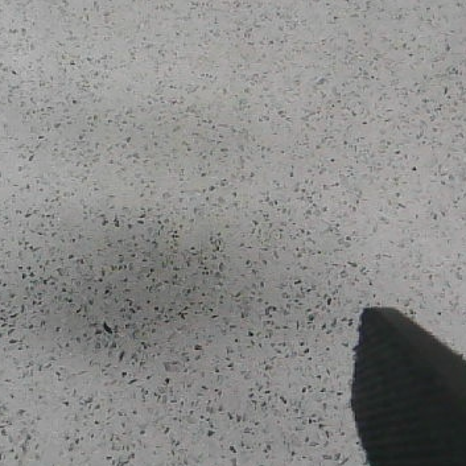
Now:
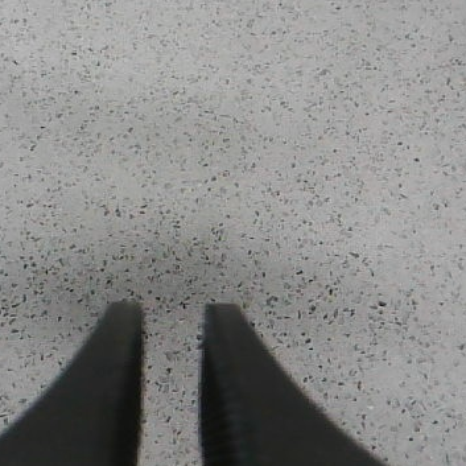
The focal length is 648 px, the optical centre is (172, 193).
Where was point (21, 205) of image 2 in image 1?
[20, 215]
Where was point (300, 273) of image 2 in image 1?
[298, 283]
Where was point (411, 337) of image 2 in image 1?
hidden
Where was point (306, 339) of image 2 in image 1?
[305, 349]
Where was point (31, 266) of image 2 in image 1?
[29, 276]
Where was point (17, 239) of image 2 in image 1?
[16, 249]
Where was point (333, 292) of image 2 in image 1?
[331, 301]
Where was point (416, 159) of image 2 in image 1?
[414, 168]
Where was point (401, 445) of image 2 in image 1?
hidden
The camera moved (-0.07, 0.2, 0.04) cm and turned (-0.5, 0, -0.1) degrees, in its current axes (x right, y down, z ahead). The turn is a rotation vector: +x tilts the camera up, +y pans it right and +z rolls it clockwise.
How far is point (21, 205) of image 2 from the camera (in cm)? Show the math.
In image 1: (20, 215)
Lens distortion: small
Without the rotation = (20, 215) rotated by (0.5, 0, 0.1) degrees = (20, 209)
Shift in y = 209 - 205 = 4 px, too small to triangulate
Depth by eye: about 30.7 cm
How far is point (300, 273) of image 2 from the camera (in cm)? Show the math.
In image 1: (298, 283)
Lens distortion: small
Without the rotation = (298, 283) rotated by (0.5, 0, 0.1) degrees = (298, 277)
Shift in y = 277 - 273 = 4 px, too small to triangulate
Depth by eye: about 29.1 cm
